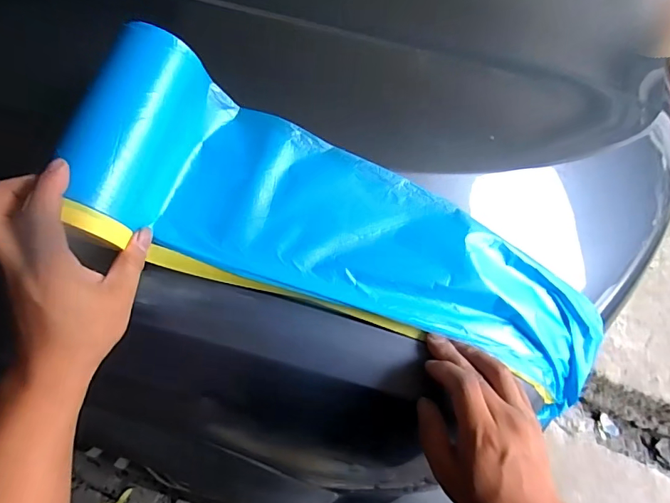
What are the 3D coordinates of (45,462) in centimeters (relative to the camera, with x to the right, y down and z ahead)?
(-18.5, 13.4, 27.4)

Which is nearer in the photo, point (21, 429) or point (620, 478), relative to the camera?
point (21, 429)

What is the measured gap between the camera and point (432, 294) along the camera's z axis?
384 millimetres

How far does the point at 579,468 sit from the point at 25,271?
149.2 cm

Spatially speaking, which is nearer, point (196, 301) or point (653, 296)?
point (196, 301)

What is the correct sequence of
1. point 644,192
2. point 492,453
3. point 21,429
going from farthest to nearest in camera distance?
point 644,192, point 492,453, point 21,429

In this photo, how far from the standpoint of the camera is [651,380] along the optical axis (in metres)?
1.456

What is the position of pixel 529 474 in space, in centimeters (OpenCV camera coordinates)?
(13.7, 15.7, 31.3)

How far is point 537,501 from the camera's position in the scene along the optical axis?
31.0 cm

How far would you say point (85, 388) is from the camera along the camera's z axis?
1.003ft

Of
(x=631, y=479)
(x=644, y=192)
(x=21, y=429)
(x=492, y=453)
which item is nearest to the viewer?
(x=21, y=429)

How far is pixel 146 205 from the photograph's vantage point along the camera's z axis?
0.346 m

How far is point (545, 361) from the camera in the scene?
1.327 ft

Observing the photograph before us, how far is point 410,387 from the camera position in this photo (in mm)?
370

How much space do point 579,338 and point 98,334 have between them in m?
0.414

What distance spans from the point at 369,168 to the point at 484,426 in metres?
0.226

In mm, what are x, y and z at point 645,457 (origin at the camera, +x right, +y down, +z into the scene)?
(1040, 693, 1503)

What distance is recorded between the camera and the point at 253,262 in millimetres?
370

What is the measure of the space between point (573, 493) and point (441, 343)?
48.04 inches

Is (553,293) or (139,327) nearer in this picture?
(139,327)

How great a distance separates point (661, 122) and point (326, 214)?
48.9 centimetres

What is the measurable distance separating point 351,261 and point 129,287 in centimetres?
17.9

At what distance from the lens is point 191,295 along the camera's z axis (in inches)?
14.78
